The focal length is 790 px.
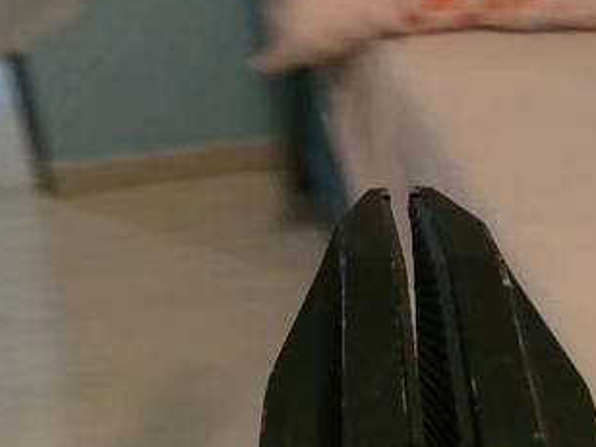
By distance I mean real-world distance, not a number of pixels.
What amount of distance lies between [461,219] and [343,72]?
2.959 ft

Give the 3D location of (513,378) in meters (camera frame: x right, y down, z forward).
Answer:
(0.020, 0.014, 0.075)

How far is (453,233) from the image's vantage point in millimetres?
92

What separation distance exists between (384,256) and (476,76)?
0.79 metres

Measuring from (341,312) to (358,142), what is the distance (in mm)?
854

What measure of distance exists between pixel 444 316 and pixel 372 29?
2.775ft

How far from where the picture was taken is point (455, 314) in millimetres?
82

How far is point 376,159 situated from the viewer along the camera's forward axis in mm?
874

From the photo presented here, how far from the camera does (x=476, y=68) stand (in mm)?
850

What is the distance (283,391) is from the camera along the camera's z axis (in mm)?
76

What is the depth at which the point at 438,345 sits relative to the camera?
8.2 cm

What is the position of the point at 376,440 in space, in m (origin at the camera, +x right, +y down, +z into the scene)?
(0.007, 0.018, 0.069)

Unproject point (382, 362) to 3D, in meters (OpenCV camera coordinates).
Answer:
(0.008, 0.013, 0.076)

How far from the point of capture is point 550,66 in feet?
2.82

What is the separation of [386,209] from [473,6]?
86.2cm

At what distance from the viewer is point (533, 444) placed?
70mm

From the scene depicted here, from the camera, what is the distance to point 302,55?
90.6 centimetres
